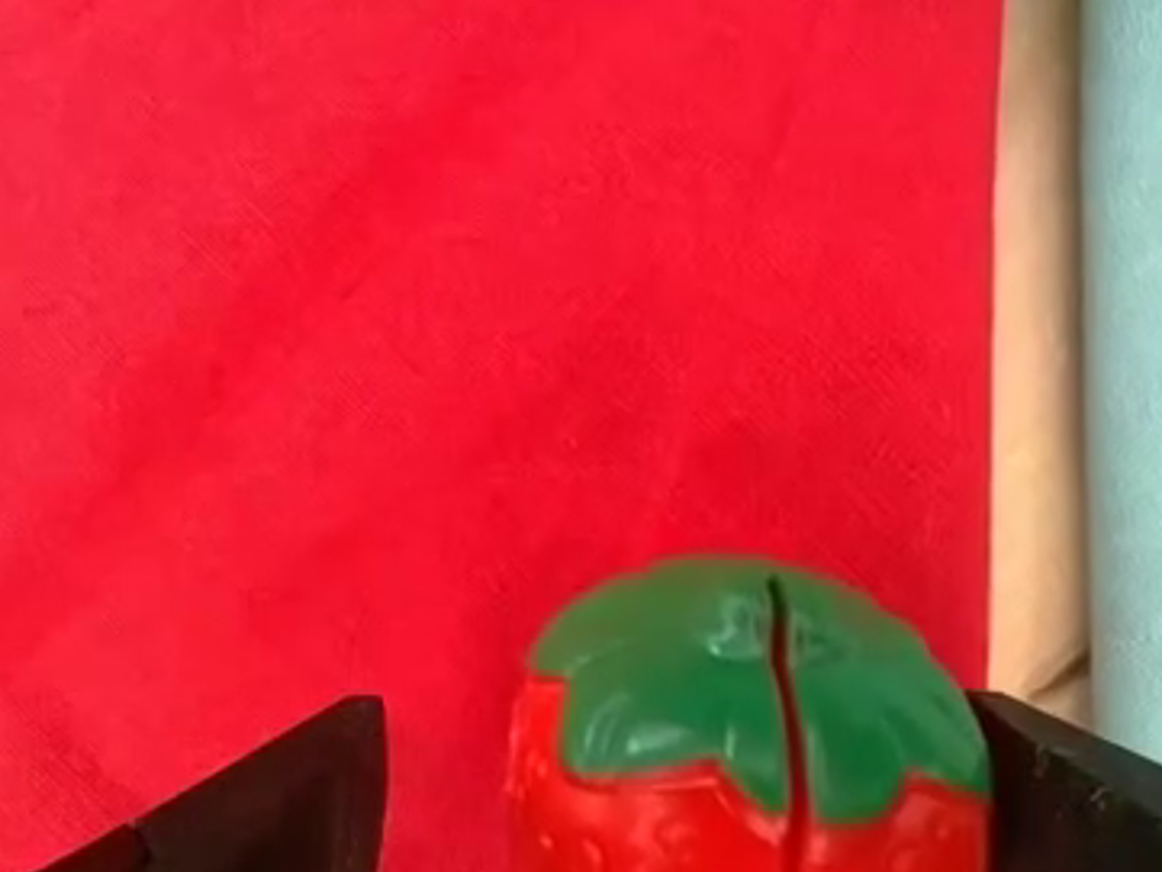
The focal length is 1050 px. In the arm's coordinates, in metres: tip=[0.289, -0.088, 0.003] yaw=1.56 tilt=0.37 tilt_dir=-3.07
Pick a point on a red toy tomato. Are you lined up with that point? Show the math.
Red toy tomato: pixel (748, 757)
Where the gripper would land: (643, 740)
Error right in the picture: about 0.007 m
Error up in the picture: about 0.003 m
Picture right, in the arm's axes = (cos(yaw), sin(yaw)) = (cos(1.56), sin(1.56)) = (0.011, 1.000)
Picture up, in the arm's axes = (-sin(yaw), cos(yaw)) = (-1.000, 0.011)
Move = error right * picture right + error up * picture up = 0.007 * (0.011, 1.000) + 0.003 * (-1.000, 0.011) = (-0.003, 0.007) m
New position = tip + move = (0.289, -0.088) + (-0.003, 0.007) = (0.286, -0.081) m
Distance to move = sqrt((-0.003)^2 + 0.007^2) = 0.008 m
Lined up (within 0.02 m)? 0.008 < 0.02, so yes
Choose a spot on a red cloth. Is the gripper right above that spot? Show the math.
Red cloth: pixel (156, 326)
Where the gripper would land: (643, 740)
Error right in the picture: about -0.056 m
Error up in the picture: about 0.046 m
Picture right, in the arm's axes = (cos(yaw), sin(yaw)) = (cos(1.56), sin(1.56)) = (0.011, 1.000)
Picture up, in the arm's axes = (-sin(yaw), cos(yaw)) = (-1.000, 0.011)
Move = error right * picture right + error up * picture up = -0.056 * (0.011, 1.000) + 0.046 * (-1.000, 0.011) = (-0.047, -0.055) m
New position = tip + move = (0.289, -0.088) + (-0.047, -0.055) = (0.242, -0.143) m
Distance to move = sqrt((-0.047)^2 + (-0.055)^2) = 0.072 m
Lined up (within 0.02 m)? 0.072 >= 0.02, so no
